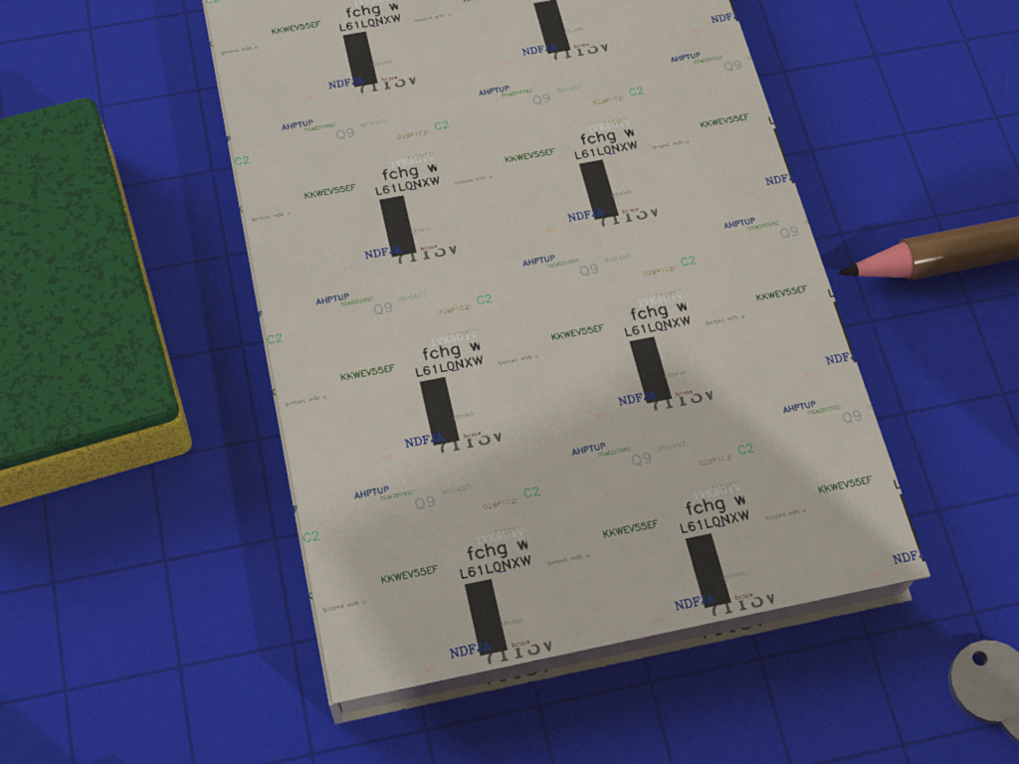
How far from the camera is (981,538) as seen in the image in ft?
1.456

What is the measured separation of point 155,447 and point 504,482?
93 millimetres

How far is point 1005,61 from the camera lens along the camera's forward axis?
0.510 meters

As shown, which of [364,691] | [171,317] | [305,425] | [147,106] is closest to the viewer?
[364,691]

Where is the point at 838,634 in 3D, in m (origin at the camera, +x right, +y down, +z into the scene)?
(0.086, 0.066, 0.432)

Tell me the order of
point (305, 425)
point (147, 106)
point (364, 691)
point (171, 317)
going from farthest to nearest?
point (147, 106) → point (171, 317) → point (305, 425) → point (364, 691)

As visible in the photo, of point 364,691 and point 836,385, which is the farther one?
point 836,385

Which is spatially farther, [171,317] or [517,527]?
[171,317]

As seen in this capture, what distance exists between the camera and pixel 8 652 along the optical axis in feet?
1.396

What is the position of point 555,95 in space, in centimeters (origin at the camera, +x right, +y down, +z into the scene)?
(1.3, -8.2, 47.7)

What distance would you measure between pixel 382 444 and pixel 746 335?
0.102 metres

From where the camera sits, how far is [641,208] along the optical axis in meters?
0.462

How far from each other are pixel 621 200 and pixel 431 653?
139 mm

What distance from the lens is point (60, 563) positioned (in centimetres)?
43.6

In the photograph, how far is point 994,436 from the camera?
457 mm

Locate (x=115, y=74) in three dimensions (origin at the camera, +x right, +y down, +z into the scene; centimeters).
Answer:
(-11.9, -9.3, 50.2)

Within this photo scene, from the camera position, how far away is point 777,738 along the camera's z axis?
0.420 m

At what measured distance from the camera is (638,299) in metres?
0.450

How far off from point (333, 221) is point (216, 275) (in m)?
0.041

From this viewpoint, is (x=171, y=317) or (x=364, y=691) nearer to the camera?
(x=364, y=691)

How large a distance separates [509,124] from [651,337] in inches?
3.05

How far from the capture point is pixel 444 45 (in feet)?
1.588

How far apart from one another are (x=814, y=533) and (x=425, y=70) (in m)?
0.174
